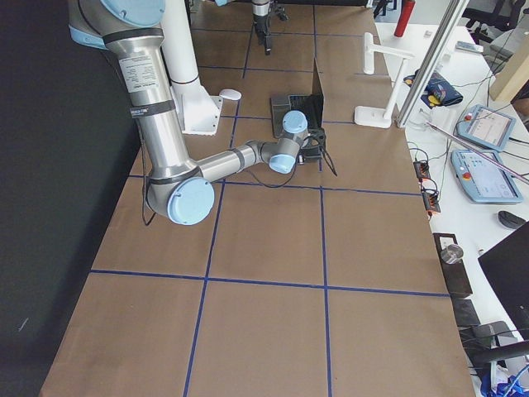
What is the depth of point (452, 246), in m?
1.099
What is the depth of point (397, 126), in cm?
143.3
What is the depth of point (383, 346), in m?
0.907
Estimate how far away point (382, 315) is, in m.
0.957
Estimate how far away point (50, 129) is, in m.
0.902
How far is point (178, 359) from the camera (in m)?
0.889
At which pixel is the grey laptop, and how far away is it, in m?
(312, 105), 1.518 m
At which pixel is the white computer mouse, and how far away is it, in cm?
(232, 94), 154.5 cm
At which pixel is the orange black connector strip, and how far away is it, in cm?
(431, 199), 128.3 cm
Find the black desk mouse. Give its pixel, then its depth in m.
(507, 218), 1.249 m
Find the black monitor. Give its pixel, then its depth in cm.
(505, 266), 90.1 cm
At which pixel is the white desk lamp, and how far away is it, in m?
(365, 117), 1.451 m
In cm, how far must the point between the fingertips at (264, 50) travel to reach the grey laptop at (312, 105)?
34.5
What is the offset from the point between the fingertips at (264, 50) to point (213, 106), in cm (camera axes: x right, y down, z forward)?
-23.9, 25.6, 2.1
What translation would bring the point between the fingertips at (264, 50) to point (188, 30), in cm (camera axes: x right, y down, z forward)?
-28.3, 6.3, -29.0
